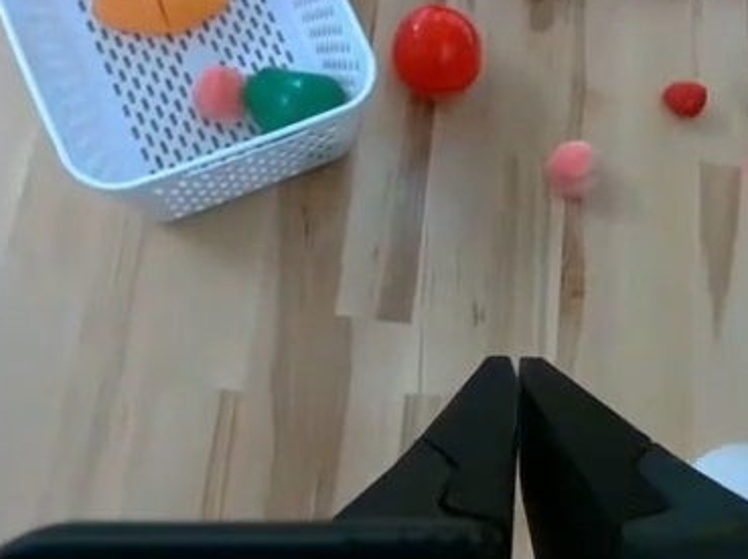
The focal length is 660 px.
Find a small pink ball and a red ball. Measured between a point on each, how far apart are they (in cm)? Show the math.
Small pink ball: pixel (215, 92), depth ~ 36.4 cm
Red ball: pixel (436, 37), depth ~ 38.3 cm
Offset in the image plane ~ 12.8 cm
Depth offset = 38.3 - 36.4 = 1.9 cm
Total distance = sqrt(offset in the image plane**2 + depth offset**2) = sqrt(12.8**2 + 1.9**2) = 12.9 cm
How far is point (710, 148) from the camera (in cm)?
44.8
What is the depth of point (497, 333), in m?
0.393
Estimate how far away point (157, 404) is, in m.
0.349
